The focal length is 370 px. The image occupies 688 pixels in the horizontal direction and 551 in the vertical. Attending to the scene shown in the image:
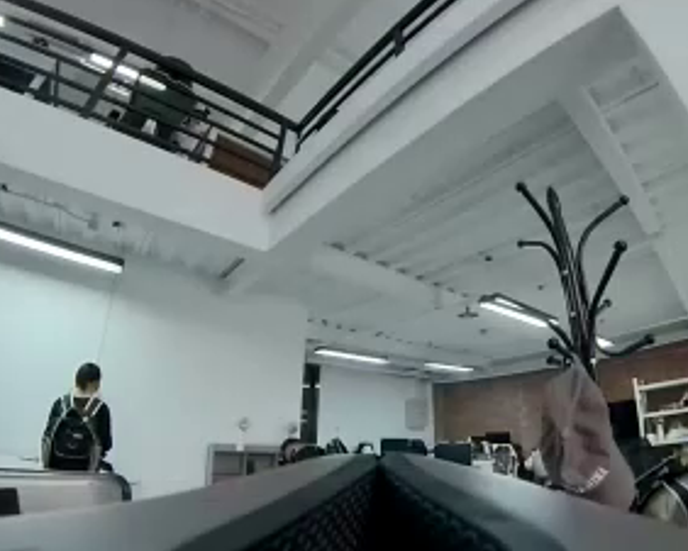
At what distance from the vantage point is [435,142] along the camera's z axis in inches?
57.11

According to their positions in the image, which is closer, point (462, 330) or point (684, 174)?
point (684, 174)

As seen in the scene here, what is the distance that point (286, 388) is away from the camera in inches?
142.46

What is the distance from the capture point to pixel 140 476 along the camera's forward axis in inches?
105.04

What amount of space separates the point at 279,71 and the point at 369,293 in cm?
278.1

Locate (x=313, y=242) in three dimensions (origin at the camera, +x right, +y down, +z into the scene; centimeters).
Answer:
(-19.6, -21.0, 234.1)

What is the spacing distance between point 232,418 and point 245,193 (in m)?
2.045

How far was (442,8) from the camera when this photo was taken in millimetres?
1820

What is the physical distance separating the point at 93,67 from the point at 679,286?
17.845ft

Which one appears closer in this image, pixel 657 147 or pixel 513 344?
pixel 657 147

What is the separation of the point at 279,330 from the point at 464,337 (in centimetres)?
268.9

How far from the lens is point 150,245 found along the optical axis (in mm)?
2979

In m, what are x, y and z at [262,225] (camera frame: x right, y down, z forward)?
(-0.573, -0.348, 2.546)

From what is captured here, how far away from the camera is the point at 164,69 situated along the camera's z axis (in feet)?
8.474

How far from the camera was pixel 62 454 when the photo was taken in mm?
1828

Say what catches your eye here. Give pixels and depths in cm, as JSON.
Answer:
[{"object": "stand", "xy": [572, 266], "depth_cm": 68.7}]

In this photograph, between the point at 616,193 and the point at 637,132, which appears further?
the point at 616,193

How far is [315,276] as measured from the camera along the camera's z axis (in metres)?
3.442
